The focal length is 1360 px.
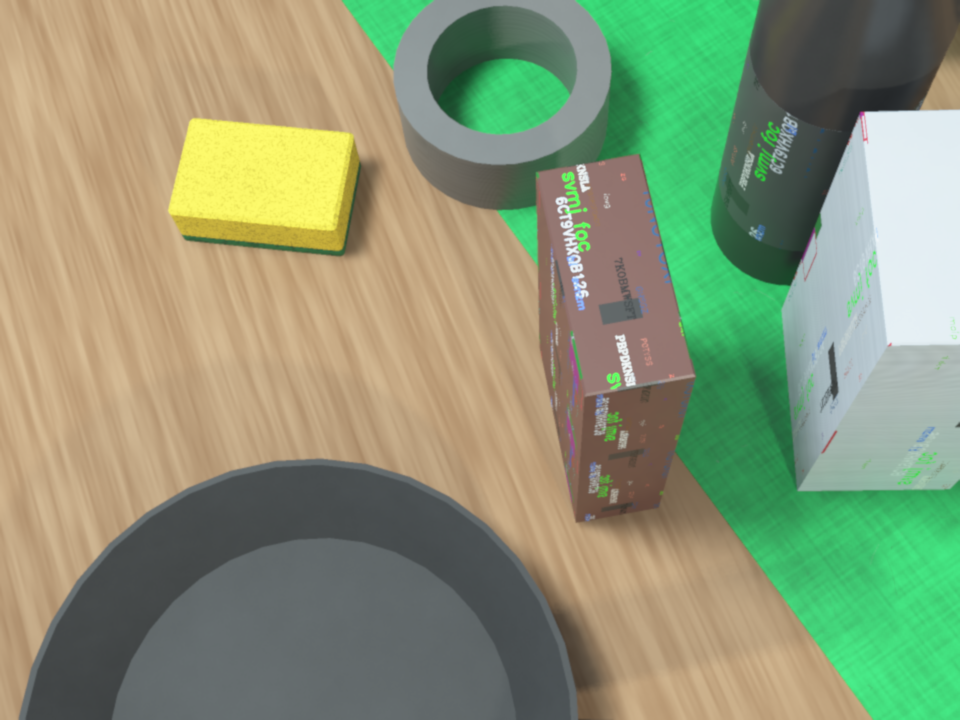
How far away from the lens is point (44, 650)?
0.59 metres

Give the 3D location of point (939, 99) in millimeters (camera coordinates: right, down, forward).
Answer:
(244, -138, 721)

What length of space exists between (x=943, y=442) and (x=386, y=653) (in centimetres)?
26.4

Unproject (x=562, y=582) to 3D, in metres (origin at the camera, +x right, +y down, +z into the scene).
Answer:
(0.039, 0.104, 0.637)

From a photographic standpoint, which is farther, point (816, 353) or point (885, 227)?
point (816, 353)

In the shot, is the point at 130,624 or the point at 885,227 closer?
the point at 885,227

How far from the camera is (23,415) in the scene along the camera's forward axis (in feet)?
2.23

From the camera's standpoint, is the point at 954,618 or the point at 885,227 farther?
the point at 954,618

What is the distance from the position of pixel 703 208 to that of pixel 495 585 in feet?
0.75

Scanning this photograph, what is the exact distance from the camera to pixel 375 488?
62.0 cm

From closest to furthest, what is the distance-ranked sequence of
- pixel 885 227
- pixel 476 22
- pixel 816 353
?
pixel 885 227 → pixel 816 353 → pixel 476 22

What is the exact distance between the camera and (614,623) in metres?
0.63

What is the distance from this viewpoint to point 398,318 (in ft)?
2.26

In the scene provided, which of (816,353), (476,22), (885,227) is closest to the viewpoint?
(885,227)

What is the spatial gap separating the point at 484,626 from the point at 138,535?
163mm

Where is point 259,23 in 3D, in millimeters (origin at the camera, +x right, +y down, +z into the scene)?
(-123, -188, 759)

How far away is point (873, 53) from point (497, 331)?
248 mm

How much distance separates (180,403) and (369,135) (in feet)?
0.58

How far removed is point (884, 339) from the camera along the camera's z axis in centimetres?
47.7

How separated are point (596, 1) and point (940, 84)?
191mm

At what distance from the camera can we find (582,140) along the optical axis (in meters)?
0.68

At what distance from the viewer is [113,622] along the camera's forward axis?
0.62 m

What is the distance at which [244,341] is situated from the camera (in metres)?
0.69
